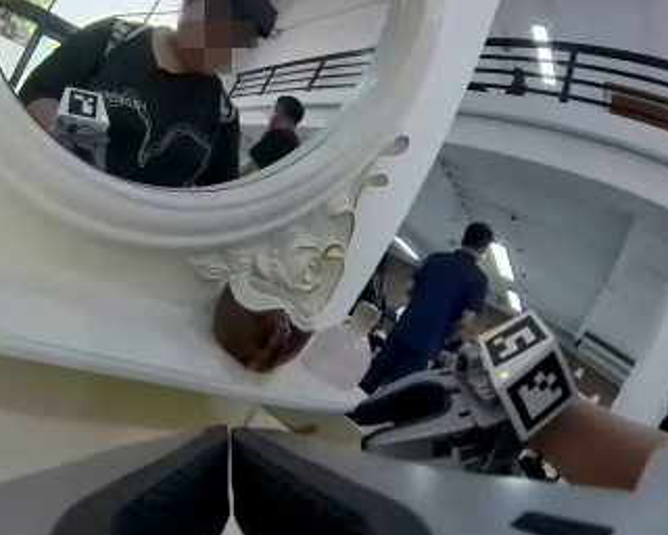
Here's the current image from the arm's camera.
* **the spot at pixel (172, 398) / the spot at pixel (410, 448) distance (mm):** 246
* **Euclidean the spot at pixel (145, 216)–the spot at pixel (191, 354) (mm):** 127
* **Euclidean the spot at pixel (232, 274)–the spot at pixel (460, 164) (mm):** 3237
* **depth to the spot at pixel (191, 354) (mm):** 242
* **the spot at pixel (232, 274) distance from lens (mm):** 338
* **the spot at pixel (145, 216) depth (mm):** 229
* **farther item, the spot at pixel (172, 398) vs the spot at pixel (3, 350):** spot at pixel (172, 398)
